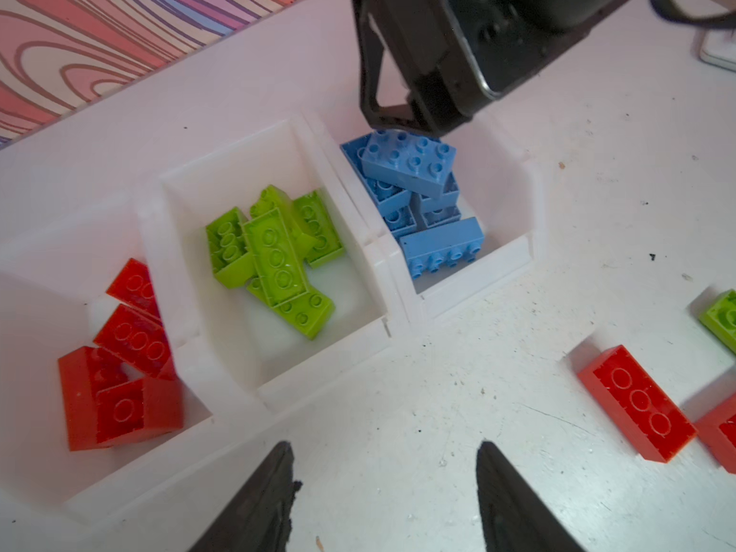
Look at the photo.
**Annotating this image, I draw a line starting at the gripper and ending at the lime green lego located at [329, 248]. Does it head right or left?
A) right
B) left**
B

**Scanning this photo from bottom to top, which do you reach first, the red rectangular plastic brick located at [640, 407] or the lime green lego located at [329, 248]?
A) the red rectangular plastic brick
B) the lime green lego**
A

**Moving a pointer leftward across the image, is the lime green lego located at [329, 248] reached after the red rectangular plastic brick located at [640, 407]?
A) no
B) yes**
B

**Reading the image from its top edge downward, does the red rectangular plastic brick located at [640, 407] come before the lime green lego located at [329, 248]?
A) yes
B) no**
B

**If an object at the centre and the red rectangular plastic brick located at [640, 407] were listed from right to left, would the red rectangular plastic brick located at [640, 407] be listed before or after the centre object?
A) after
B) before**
B

